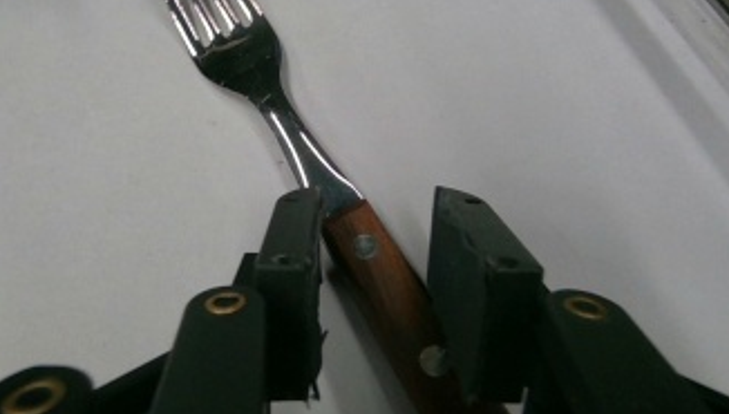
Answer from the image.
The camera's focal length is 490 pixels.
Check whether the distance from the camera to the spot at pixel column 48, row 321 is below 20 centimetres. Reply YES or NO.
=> YES.
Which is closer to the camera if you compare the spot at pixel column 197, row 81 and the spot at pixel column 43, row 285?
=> The spot at pixel column 43, row 285.
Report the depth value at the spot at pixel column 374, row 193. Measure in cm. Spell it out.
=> Twelve centimetres.
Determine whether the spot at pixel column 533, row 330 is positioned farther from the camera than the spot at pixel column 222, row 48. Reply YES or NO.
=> NO.
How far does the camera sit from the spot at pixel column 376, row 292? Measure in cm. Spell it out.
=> Ten centimetres.
